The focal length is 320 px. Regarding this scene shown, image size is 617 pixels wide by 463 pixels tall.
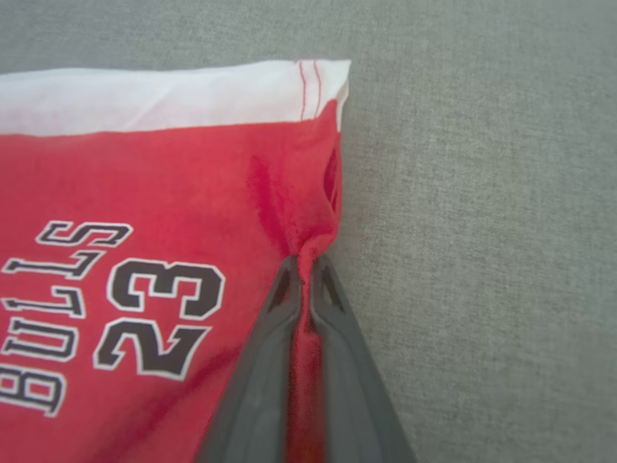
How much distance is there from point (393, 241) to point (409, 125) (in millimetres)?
43

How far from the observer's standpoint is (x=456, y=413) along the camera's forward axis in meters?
0.084

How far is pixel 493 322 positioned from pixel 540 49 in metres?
0.107

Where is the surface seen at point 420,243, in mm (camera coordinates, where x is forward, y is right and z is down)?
(99, 35, 4)

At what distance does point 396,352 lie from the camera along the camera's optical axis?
0.090 meters

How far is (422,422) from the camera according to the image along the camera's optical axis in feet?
0.277

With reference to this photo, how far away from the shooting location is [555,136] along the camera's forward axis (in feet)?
0.353

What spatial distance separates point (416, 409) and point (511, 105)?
0.353ft

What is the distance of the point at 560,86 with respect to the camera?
0.114m

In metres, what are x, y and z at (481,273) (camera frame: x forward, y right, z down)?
(0.095, 0.053, 0.013)

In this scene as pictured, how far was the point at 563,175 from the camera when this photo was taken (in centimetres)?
10.3

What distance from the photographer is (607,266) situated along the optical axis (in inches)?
3.66

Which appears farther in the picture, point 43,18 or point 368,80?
point 43,18

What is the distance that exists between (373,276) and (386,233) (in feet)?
0.047

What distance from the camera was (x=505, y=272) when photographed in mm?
94

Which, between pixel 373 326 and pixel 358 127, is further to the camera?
pixel 358 127

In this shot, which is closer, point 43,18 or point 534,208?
point 534,208
